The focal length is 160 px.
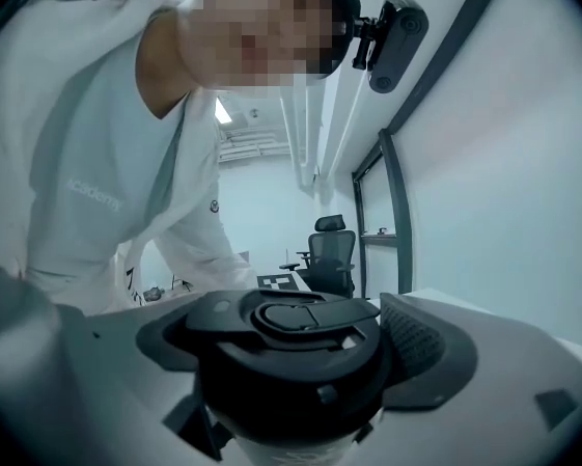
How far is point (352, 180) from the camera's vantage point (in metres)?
1.948

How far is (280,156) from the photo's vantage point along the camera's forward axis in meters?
3.166

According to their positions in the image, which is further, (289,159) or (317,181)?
(289,159)

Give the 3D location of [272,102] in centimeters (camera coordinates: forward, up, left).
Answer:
(191.8, 197.2, 29.0)

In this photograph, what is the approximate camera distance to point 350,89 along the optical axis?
830 millimetres

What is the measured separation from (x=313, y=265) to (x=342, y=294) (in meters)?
0.413

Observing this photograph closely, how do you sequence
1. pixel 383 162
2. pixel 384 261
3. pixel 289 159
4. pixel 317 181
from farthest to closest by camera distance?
pixel 289 159, pixel 317 181, pixel 384 261, pixel 383 162

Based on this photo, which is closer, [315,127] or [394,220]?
[394,220]

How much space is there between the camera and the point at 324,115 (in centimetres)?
128.2

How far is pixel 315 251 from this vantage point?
1661 mm

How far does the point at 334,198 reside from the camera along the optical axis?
2086 mm

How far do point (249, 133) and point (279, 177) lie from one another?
1.092 meters

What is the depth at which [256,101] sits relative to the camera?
1.881 meters

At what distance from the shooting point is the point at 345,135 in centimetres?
122.3

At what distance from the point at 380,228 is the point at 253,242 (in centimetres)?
243.3

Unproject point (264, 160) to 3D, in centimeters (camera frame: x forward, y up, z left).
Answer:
(320.1, 158.6, 59.7)

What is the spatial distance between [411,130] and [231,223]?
129.09 inches

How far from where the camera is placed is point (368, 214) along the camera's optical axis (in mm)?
1696

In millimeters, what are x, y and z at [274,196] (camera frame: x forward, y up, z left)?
(3182, 751, 346)

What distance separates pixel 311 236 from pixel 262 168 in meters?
2.212

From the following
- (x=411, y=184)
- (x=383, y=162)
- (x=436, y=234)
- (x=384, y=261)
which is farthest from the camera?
(x=384, y=261)

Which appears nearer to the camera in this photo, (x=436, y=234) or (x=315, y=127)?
(x=436, y=234)

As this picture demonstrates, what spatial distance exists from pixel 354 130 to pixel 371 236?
105.5 centimetres
